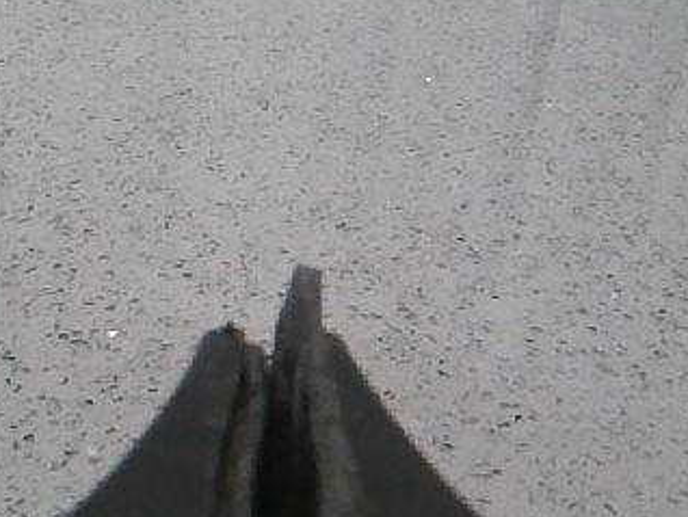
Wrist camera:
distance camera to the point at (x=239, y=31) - 41.6 centimetres
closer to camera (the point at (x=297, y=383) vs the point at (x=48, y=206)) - The point at (x=297, y=383)
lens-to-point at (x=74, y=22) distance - 40.3 centimetres
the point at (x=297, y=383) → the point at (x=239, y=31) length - 32.5 centimetres
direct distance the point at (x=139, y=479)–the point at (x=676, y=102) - 35.0 centimetres
